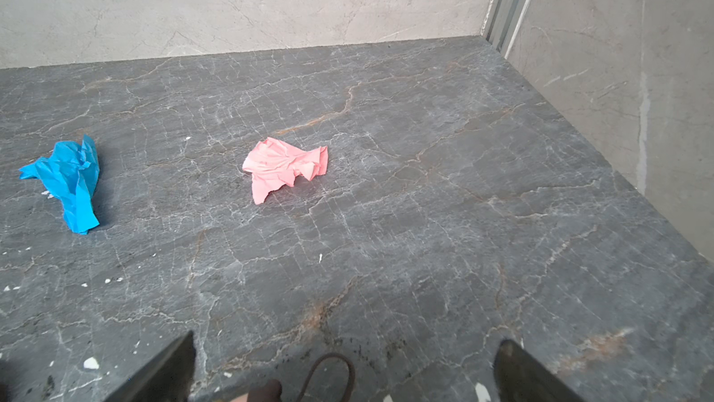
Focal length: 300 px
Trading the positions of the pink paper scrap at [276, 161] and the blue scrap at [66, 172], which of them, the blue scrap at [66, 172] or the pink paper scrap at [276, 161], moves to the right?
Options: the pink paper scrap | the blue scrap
the blue scrap
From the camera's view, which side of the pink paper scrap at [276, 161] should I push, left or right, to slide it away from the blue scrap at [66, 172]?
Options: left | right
left
